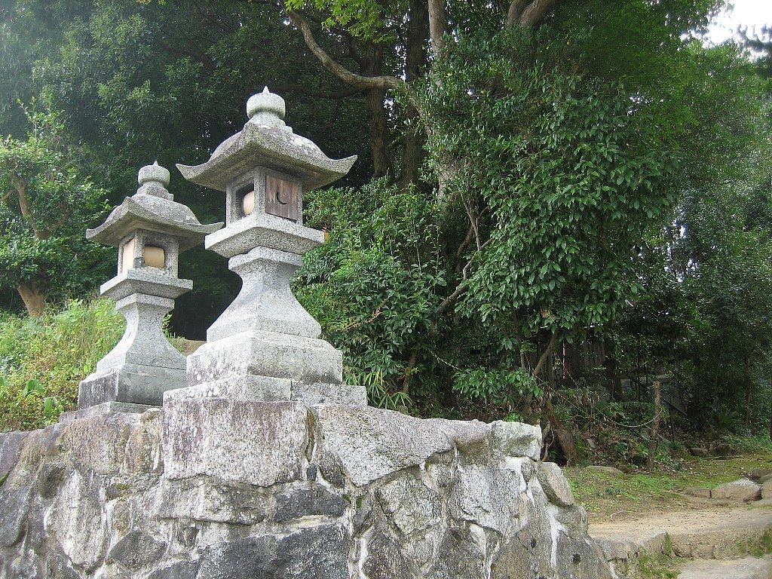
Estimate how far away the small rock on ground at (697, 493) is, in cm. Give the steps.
Edge pixels: (682, 491), (711, 493)
Physical size ≈ 31.2 cm
Size in pixels = √((711 − 682)² + (493 − 491)²) = 29 px
Focal length ≈ 630 px
Depth = focal length × physical size ÷ size in pixels = 630 × 31.2 ÷ 29 = 677.8 cm
